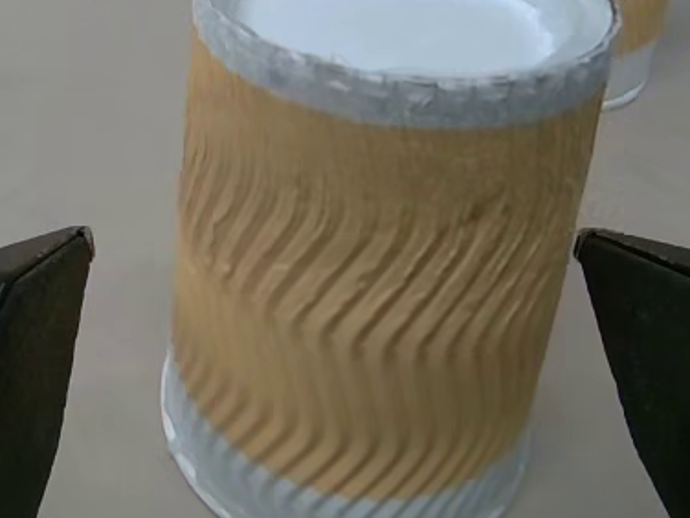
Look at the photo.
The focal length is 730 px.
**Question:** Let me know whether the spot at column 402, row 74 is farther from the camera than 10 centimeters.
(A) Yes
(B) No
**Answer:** (B) No

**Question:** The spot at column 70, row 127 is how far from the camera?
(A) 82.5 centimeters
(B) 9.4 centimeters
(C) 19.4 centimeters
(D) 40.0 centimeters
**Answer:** (C) 19.4 centimeters

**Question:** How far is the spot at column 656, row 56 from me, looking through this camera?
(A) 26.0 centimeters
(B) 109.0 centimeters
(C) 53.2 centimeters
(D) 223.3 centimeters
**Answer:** (A) 26.0 centimeters

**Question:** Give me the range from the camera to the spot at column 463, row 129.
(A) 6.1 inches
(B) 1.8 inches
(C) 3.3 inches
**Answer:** (C) 3.3 inches

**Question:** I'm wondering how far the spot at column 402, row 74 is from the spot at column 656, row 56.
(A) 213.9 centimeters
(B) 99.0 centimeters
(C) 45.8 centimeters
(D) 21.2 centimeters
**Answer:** (D) 21.2 centimeters

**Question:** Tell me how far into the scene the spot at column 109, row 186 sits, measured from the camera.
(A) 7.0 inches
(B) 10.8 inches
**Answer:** (A) 7.0 inches

